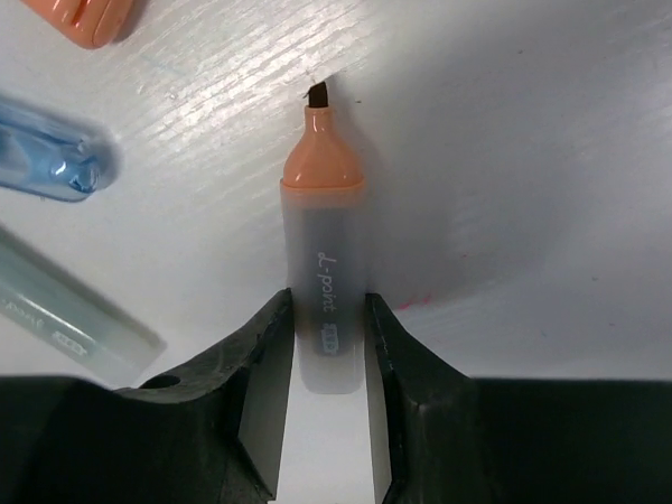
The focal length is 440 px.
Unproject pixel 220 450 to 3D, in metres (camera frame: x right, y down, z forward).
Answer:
(-0.016, 0.028, 0.061)

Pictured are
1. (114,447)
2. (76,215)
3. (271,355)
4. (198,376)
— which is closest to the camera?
(114,447)

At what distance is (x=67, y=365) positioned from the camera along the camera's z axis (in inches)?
7.37

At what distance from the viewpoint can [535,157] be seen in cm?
11.8

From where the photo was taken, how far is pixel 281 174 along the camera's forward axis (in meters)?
0.131

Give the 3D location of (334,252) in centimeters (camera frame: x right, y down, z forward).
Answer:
(0.0, 0.0, 12.4)

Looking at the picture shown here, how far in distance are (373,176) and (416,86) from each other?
0.027 m

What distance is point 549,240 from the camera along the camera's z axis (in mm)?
129

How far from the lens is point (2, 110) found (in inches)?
5.09

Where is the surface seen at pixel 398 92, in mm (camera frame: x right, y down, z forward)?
(16, -42, 115)

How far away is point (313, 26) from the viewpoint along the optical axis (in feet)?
0.361

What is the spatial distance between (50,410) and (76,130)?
0.407 feet

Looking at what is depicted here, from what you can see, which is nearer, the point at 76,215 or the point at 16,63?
the point at 16,63

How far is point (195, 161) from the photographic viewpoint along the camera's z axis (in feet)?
0.436

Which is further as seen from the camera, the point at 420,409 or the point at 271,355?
the point at 271,355

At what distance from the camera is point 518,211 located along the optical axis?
0.126 m

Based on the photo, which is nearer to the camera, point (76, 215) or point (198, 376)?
point (198, 376)

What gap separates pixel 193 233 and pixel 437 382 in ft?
0.325

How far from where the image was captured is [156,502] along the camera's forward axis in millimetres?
49

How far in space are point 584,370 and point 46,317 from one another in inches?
7.53

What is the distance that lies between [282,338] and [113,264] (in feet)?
0.255

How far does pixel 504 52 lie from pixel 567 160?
3.4cm

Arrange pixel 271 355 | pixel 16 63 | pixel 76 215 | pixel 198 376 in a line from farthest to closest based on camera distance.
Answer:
1. pixel 76 215
2. pixel 16 63
3. pixel 271 355
4. pixel 198 376
